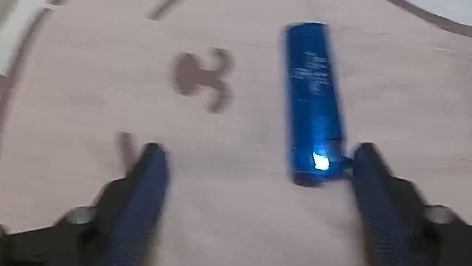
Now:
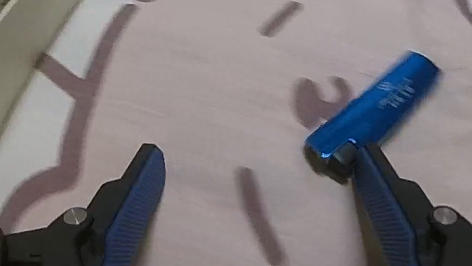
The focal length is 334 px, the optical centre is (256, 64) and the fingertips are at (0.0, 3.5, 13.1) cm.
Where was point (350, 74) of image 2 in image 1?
[234, 45]
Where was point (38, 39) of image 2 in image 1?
out of view
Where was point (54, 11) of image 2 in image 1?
out of view
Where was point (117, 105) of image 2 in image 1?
[31, 94]
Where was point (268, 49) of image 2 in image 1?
[154, 31]
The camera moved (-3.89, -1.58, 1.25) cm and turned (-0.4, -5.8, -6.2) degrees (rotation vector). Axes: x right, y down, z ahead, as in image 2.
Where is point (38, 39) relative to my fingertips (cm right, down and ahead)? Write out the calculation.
In image 1: out of view, so can't triangulate
Depth by eye ≈ 15.3 cm
Right of the camera ≈ -11.8 cm
Down from the camera ≈ -1.3 cm
Offset = (right, down, depth) - fingertips = (-11.8, -1.3, 15.3) - (0.0, 3.5, 13.1) = (-11.8, -4.8, 2.2) cm
Is that point where the fingertips would close? no
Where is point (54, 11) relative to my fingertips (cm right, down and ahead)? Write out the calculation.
In image 1: out of view, so can't triangulate
Depth by eye ≈ 16.3 cm
Right of the camera ≈ -11.5 cm
Down from the camera ≈ -3.0 cm
Offset = (right, down, depth) - fingertips = (-11.5, -3.0, 16.3) - (0.0, 3.5, 13.1) = (-11.5, -6.5, 3.2) cm
Is that point where the fingertips would close? no
